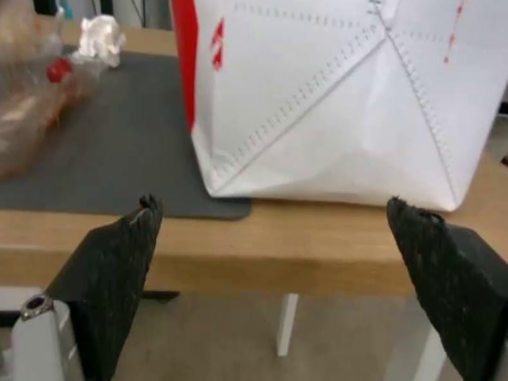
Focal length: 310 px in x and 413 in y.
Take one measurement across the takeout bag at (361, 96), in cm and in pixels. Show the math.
Physical size ≈ 22.8 cm
Edges: (184, 96), (502, 96)
Size in pixels = 502 - 184 = 318 px
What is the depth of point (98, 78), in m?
0.389
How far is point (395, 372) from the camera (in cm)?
36.7
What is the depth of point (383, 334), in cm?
126.1
